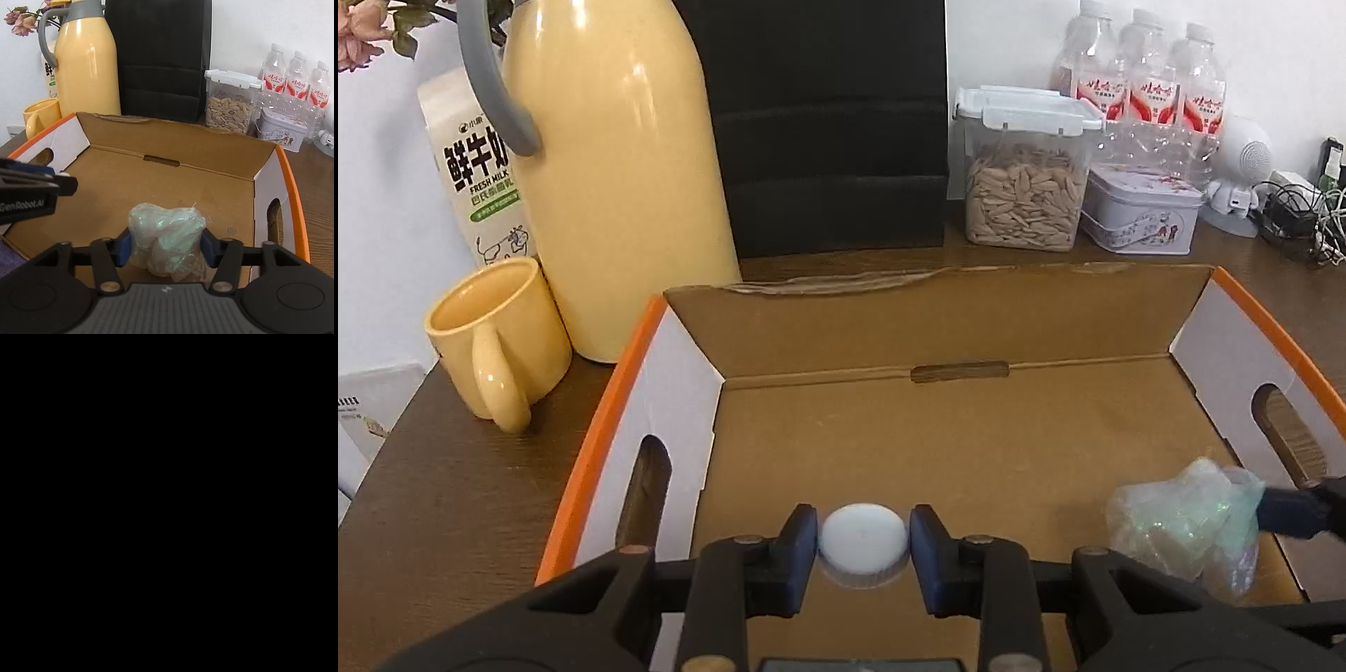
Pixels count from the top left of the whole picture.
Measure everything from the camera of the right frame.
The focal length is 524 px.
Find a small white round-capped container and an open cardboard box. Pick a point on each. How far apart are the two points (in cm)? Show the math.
Small white round-capped container: pixel (864, 536), depth ≈ 13.5 cm
Open cardboard box: pixel (1008, 423), depth ≈ 27.2 cm
Difference in the image plane ≈ 7.9 cm
Depth difference = 27.2 − 13.5 = 13.7 cm
Total distance = √(difference in the image plane² + depth difference²) = √(7.9² + 13.7²) = 15.8 cm
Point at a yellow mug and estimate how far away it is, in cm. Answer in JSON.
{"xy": [495, 341], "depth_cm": 25.0}
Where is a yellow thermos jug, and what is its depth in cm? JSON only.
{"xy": [623, 152], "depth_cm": 25.0}
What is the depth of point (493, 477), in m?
0.258
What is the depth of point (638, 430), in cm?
20.8
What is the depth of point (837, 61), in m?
0.338
